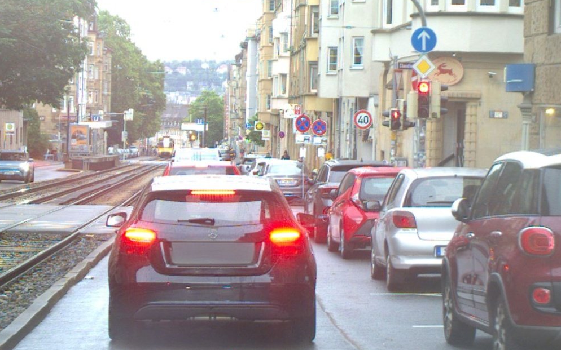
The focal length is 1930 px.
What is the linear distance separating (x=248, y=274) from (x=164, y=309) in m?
0.74

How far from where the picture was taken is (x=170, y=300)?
15658 mm

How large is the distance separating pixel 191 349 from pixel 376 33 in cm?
6360

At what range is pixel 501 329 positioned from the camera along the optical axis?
1353 centimetres

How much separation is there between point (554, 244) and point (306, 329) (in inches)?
126

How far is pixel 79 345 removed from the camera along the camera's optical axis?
52.2 feet

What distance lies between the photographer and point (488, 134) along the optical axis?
55.9 m

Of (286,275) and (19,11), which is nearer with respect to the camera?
(286,275)

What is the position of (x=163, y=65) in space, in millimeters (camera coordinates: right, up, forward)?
(-944, 886, 15690)

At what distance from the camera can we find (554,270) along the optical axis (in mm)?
13321

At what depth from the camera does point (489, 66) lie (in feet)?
183

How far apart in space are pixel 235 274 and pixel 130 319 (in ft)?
3.03

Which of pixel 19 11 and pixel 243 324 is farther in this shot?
pixel 19 11

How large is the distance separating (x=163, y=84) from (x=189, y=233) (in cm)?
122

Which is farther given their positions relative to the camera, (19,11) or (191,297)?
(19,11)

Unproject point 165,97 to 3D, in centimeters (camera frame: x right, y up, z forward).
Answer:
(-94, 63, 1567)

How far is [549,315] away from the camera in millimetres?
13365

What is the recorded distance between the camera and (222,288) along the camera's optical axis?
15.6m

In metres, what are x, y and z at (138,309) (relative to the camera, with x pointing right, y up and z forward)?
(-1.16, -1.09, 15.70)

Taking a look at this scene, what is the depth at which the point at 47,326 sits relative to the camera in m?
17.4

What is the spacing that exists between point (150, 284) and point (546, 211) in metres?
3.45
